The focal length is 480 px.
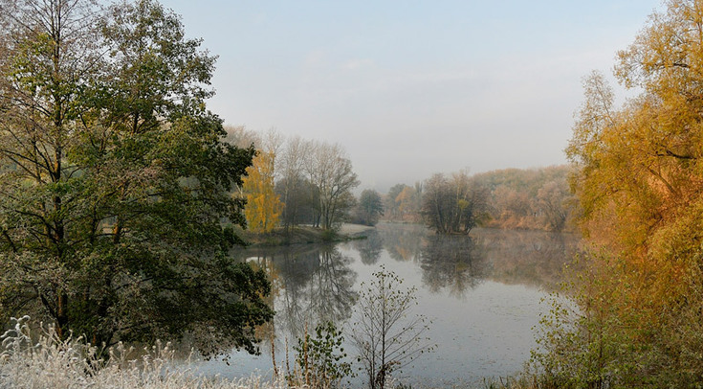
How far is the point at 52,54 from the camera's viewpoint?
10.1 m

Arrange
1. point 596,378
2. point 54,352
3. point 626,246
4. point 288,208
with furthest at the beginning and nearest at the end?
point 288,208, point 626,246, point 596,378, point 54,352

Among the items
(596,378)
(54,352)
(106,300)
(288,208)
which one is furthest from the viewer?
(288,208)

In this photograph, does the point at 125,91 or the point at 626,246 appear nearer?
the point at 125,91

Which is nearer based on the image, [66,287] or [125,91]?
[66,287]

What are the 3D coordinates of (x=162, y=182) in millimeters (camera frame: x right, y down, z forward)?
(-3775, -237, 9975)

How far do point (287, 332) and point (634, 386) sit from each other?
986 centimetres

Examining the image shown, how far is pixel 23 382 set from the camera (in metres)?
3.47

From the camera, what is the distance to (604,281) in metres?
8.88

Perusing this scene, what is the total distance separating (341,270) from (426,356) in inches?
659

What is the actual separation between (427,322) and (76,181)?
10.9 meters

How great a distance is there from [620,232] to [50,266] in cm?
1322

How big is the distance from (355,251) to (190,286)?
31731mm

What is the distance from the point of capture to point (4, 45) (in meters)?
10.0

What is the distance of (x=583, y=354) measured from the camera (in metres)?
8.30

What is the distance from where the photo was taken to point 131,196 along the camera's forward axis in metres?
9.41

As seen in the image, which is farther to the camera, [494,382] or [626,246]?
[626,246]

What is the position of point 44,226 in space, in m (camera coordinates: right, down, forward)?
(-6.14, 0.65, 10.20)

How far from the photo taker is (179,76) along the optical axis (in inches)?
449

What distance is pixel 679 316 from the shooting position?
28.8 feet

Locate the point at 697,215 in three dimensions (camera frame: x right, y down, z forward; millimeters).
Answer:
(8200, 491, 10565)

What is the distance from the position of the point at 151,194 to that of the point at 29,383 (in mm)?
6996

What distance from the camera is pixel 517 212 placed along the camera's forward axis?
75619 millimetres
